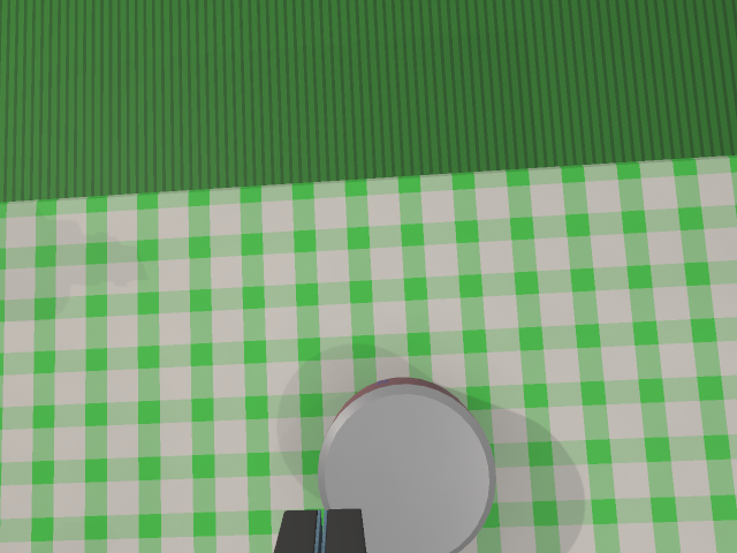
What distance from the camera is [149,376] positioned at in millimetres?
262

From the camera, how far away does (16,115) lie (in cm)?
108.4

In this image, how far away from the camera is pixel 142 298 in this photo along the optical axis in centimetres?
26.6

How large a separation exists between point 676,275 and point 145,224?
30.1cm

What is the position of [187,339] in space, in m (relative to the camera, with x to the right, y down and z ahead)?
(-0.103, 0.036, 0.263)

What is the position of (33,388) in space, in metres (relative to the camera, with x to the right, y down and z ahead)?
(-0.191, 0.064, 0.265)

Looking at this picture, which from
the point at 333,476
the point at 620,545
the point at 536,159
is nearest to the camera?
the point at 333,476

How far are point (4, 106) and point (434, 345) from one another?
1.30m

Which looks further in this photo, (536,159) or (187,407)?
(536,159)

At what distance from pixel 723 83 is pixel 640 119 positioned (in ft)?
0.64

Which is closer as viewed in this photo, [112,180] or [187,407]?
[187,407]

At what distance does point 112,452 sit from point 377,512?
0.507 ft

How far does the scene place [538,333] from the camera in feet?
0.83

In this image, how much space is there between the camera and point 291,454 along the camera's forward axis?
25.4 centimetres

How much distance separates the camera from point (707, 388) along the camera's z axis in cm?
24.7

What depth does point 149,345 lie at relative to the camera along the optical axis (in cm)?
26.4

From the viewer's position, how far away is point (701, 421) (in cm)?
24.6
